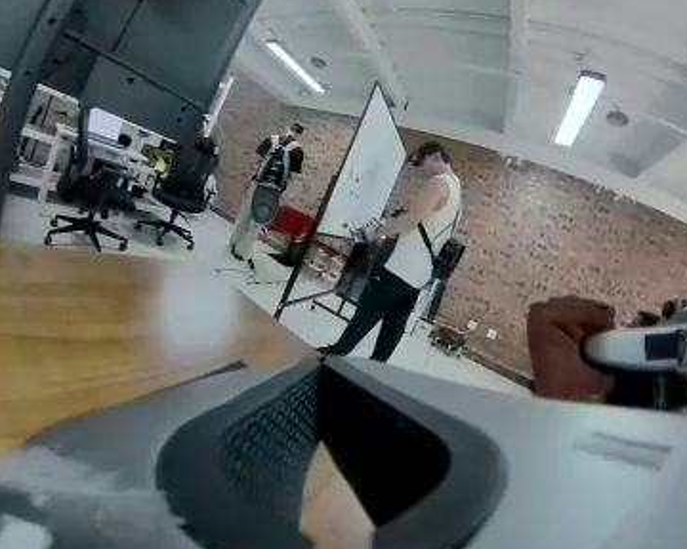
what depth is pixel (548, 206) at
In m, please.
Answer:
Roughly 2.875 m.
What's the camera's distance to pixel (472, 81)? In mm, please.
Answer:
Roughly 2416 mm.
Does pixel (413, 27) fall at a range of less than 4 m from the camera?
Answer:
Yes.
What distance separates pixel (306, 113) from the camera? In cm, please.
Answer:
Roughly 371.9 cm.
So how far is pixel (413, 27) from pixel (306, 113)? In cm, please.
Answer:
Roughly 212.9 cm.
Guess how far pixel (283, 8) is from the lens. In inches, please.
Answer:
Roughly 83.6 in.
